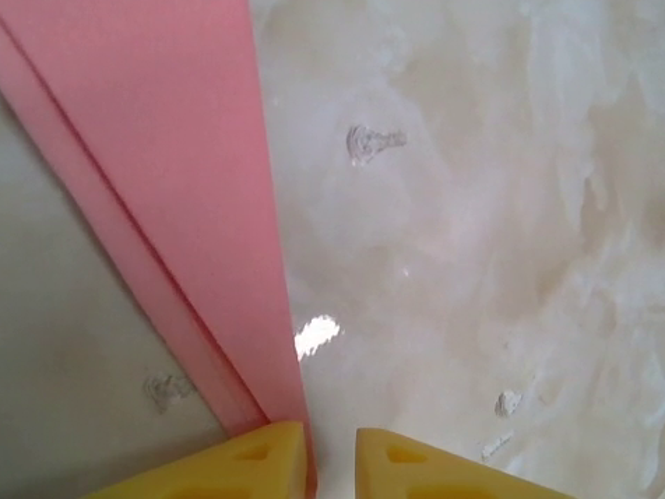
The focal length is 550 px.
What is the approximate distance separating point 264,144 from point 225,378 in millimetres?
37

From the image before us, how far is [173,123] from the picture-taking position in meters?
0.076

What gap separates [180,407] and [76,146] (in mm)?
40

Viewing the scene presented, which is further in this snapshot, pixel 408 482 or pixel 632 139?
pixel 632 139

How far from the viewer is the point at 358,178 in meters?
0.098

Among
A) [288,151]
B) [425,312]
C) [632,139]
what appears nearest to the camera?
[288,151]

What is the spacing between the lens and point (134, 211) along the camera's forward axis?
0.074 m

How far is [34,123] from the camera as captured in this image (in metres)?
0.067

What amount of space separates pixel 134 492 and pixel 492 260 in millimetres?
85

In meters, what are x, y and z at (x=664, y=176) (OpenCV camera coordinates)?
(0.100, -0.022, 0.166)

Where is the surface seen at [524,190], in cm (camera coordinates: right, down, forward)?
(4.4, -1.3, 12.6)

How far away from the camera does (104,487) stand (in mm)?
76

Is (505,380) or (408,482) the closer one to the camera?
(408,482)

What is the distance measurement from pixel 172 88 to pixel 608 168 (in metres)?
0.120

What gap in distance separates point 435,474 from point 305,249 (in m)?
0.040

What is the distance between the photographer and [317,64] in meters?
0.092

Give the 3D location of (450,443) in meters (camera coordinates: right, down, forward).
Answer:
(0.025, 0.042, 0.118)

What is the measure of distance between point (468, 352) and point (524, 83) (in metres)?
0.061

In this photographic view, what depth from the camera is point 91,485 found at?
7.5 centimetres

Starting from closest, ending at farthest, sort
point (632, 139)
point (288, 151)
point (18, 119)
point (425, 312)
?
point (18, 119) < point (288, 151) < point (425, 312) < point (632, 139)

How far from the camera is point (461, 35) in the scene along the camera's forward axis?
111 millimetres

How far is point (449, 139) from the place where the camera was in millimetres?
111
